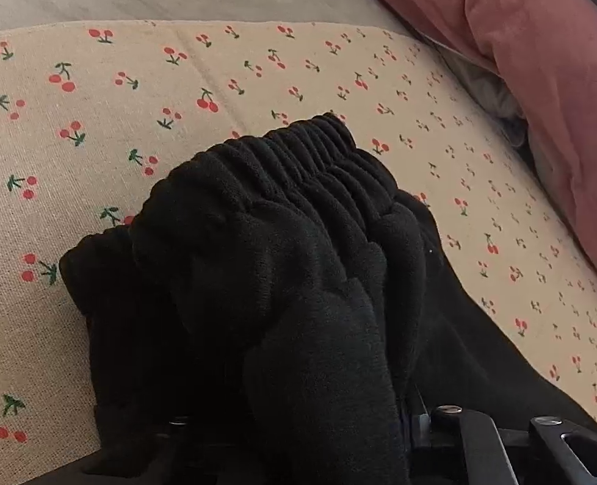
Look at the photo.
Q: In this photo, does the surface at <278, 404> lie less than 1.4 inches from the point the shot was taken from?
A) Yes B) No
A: B)
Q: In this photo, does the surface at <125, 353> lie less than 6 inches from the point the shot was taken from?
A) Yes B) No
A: A)
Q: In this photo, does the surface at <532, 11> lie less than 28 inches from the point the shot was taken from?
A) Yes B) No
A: A)
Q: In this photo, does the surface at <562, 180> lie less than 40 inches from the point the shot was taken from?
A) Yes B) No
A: A)
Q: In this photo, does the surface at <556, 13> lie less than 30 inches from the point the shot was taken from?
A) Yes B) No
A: A)
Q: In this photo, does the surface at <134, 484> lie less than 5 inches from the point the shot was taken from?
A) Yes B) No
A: A)
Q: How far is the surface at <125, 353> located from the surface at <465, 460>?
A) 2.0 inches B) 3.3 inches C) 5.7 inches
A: B)
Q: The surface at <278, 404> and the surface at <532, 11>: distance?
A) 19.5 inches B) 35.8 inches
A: A)
